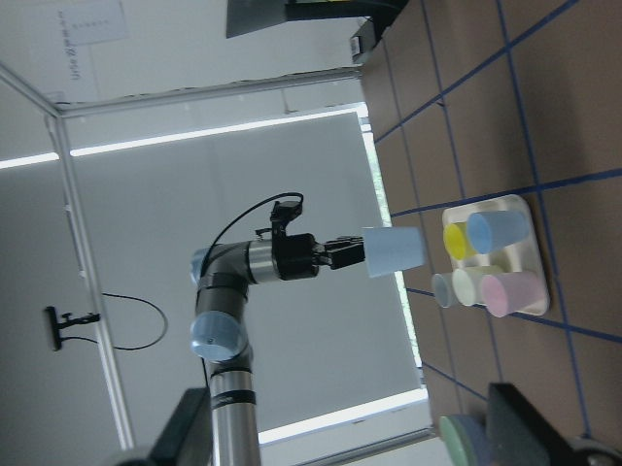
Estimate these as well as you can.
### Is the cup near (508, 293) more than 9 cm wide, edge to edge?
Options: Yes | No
No

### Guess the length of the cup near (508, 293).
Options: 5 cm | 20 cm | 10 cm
10 cm

